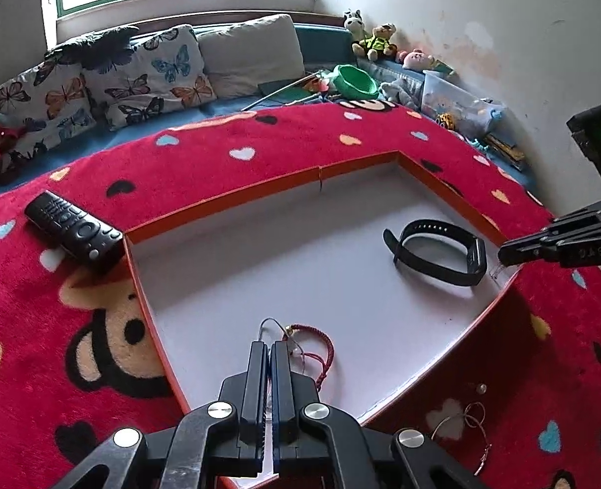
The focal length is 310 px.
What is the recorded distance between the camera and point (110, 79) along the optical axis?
1097 mm

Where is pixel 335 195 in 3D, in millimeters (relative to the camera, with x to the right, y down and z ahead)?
(35, -48, 298)

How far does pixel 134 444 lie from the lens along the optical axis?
0.054m

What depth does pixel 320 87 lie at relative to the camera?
150.3 centimetres

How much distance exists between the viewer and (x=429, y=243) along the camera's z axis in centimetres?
27.0

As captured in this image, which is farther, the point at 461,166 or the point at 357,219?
the point at 461,166

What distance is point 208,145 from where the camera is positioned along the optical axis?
1.170 feet

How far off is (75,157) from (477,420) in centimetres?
137.3

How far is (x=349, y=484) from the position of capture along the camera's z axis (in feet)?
0.160

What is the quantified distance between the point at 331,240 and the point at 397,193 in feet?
0.378

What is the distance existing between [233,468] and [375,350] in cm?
14.7

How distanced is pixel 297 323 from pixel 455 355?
121mm

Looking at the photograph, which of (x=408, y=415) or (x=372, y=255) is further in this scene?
(x=372, y=255)

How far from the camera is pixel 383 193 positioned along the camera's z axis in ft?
1.025

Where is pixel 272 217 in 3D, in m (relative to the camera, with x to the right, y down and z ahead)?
(-0.024, -0.024, 0.265)

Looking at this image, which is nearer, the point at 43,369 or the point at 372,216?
the point at 43,369

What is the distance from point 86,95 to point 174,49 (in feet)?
1.612

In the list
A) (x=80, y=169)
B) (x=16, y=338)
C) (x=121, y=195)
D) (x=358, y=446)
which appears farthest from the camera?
(x=80, y=169)

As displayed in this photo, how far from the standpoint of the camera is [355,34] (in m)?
1.823

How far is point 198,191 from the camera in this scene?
0.290 metres

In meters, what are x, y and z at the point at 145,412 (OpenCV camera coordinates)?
(-0.092, 0.100, 0.146)

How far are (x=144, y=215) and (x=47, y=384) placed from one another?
0.172 m

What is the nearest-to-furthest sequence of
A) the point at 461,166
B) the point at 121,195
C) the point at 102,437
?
the point at 102,437 < the point at 121,195 < the point at 461,166
